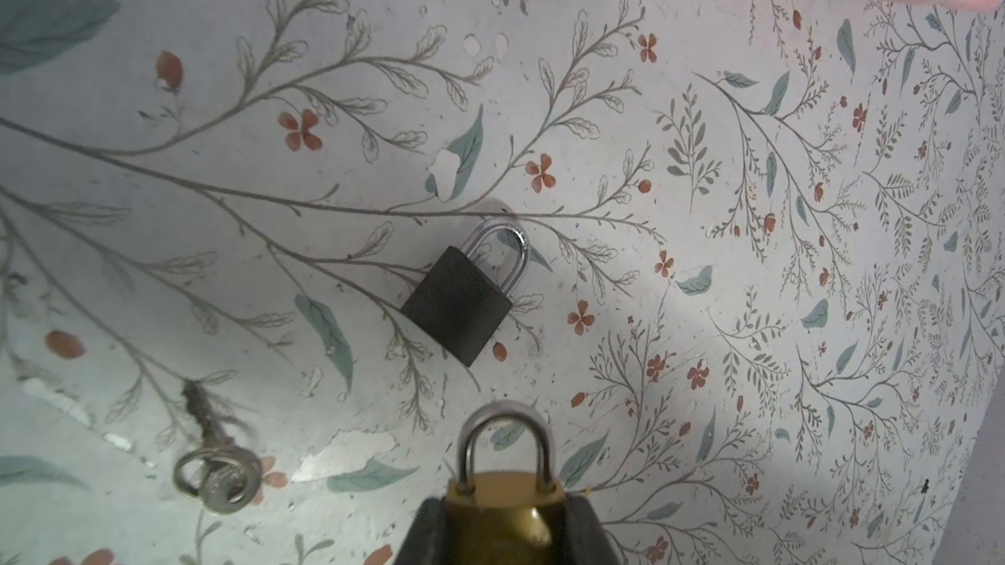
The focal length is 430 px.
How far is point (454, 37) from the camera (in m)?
0.147
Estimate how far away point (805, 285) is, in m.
0.280
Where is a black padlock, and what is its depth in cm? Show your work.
Position in the image: (459, 309)
Edges: (440, 256), (511, 308)
Size in the image = sqrt((511 - 440)^2 + (308 - 256)^2) = 88 px
Physical size ≈ 3.2 cm
Depth = focal length * physical size / size in the image = 430 * 3.2 / 88 = 15.6 cm
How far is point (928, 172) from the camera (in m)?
0.346
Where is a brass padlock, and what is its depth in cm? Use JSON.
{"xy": [501, 550], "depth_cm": 7.6}
